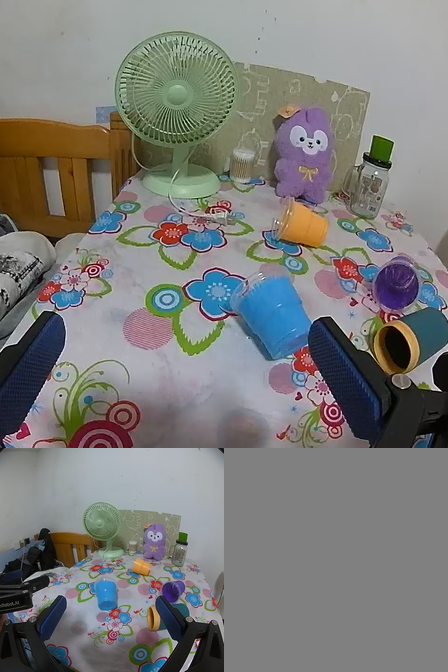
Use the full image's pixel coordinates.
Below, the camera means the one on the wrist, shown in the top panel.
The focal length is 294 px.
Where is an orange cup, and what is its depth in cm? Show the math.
Pixel: (302, 224)
Opposite edges: (294, 243), (309, 208)
Span in pixels = √((309 - 294)² + (243 - 208)²) = 38 px
Real span ≈ 6.2 cm
Distance from the camera = focal length × real span / span in pixels = 294 × 6.2 / 38 = 48.0 cm
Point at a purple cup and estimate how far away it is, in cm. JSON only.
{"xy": [395, 284], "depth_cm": 38.0}
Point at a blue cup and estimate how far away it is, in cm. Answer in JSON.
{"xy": [270, 317], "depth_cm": 27.2}
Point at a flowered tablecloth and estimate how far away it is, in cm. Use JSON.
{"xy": [173, 355], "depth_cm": 28.3}
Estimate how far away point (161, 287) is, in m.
0.372
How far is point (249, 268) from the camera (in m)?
0.415
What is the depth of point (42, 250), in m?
0.626
